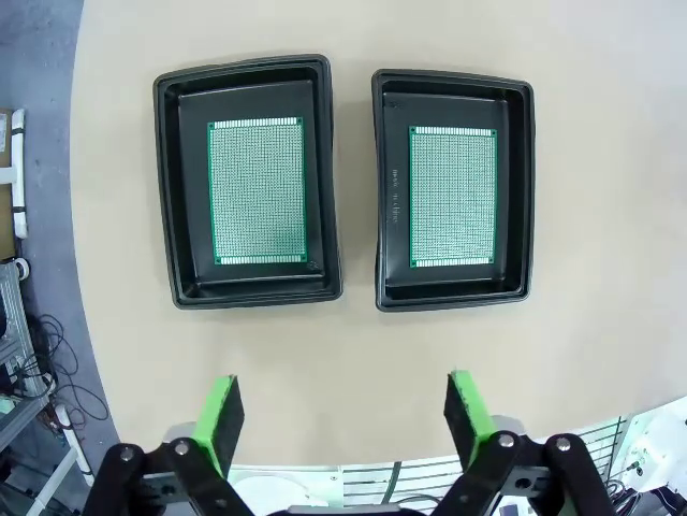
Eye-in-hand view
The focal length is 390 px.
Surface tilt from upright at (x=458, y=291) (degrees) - 14°
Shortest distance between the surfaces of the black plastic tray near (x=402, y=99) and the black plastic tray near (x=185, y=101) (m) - 0.03 m
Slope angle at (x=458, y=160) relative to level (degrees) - 0°
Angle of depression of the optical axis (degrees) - 77°
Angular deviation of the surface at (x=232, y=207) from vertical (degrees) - 90°
